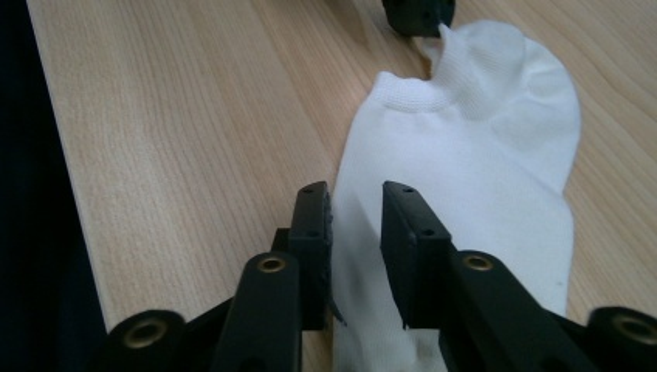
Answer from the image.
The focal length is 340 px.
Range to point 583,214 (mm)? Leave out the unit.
130
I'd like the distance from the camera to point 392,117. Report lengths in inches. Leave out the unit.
4.6
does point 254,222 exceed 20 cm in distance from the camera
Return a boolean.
false
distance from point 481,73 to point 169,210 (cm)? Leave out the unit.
11.5
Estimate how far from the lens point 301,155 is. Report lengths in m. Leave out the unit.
0.123
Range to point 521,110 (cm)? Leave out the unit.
11.9
